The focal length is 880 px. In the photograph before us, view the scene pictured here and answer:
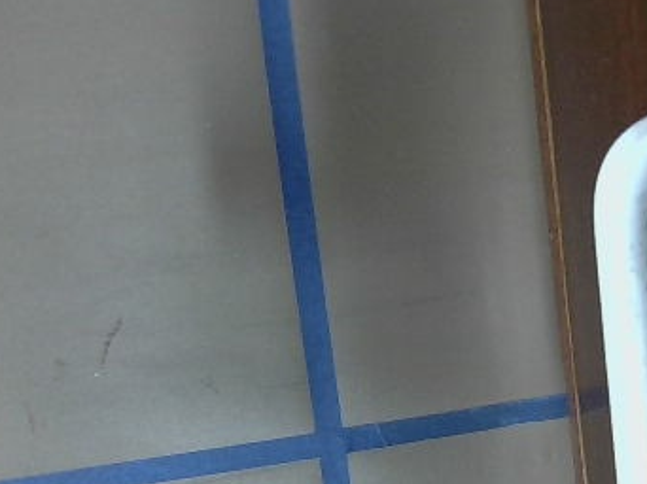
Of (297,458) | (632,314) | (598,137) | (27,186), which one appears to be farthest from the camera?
(297,458)

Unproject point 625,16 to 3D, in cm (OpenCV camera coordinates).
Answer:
(7.6, -5.8, 21.7)

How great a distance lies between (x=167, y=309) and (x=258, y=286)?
0.105 ft

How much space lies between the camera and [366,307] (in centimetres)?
31.7

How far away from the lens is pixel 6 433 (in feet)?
1.041

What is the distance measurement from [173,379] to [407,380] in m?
0.084

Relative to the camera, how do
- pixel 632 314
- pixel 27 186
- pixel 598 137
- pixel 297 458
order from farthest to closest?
pixel 297 458
pixel 27 186
pixel 598 137
pixel 632 314

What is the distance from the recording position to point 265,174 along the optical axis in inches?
12.06

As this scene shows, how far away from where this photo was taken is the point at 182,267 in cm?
31.1

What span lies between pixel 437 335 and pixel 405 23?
4.40 inches

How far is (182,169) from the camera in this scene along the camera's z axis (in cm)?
30.5

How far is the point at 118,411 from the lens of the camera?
0.319m

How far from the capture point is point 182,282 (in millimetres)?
312

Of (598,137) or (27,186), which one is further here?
(27,186)

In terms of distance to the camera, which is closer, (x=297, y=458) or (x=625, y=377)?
(x=625, y=377)

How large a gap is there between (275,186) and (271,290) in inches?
1.45

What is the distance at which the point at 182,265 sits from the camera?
31.1cm

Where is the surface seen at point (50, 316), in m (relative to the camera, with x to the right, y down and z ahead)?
(-0.092, 0.026, 0.311)

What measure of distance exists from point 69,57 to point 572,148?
0.164 metres

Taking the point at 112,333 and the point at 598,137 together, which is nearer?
the point at 598,137

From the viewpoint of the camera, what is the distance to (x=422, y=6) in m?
0.299

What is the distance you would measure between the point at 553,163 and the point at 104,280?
15.9 centimetres

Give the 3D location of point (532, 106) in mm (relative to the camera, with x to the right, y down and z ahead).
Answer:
(74, -48, 308)
